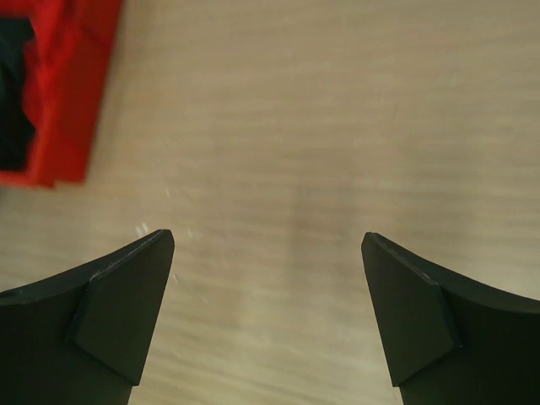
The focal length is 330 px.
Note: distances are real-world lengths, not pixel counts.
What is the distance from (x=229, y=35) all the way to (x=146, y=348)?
1.295 feet

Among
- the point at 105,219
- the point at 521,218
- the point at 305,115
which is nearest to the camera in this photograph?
the point at 521,218

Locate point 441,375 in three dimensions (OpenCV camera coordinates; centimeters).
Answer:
(4.3, 4.3, 8.2)

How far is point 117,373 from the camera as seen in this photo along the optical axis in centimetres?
10.0

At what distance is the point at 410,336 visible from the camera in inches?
3.94

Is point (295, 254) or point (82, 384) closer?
point (82, 384)

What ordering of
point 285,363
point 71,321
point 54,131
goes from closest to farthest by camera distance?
point 71,321
point 285,363
point 54,131

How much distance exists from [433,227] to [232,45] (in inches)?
12.36

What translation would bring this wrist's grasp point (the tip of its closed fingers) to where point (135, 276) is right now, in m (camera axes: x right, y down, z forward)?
(-0.043, 0.007, -0.038)

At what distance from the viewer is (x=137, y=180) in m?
0.43

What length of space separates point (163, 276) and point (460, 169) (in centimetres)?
27.4

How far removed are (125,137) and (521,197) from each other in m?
0.45

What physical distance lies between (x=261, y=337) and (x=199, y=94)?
0.974 ft

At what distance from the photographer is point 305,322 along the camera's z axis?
32.3 cm

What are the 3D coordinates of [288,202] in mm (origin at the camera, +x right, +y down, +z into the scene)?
(19, 1, 349)

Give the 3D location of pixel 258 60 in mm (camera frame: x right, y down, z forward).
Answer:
(-15, -169, 393)

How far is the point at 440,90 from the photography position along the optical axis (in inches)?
12.35

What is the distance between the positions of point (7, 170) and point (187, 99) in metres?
0.28

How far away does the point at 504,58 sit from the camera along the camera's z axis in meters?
0.30

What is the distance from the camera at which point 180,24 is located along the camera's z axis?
44.8cm

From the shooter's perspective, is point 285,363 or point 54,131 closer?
point 285,363

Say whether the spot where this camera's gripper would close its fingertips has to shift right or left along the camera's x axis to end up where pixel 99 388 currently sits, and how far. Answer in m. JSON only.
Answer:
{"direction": "left", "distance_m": 0.045}

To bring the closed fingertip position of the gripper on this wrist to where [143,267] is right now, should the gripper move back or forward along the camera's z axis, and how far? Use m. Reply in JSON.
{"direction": "back", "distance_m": 0.032}

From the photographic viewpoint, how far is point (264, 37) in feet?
1.30

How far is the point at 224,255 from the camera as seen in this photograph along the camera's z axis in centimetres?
36.6

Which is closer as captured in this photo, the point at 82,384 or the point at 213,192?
the point at 82,384

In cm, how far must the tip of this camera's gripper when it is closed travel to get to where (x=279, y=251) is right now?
19.8
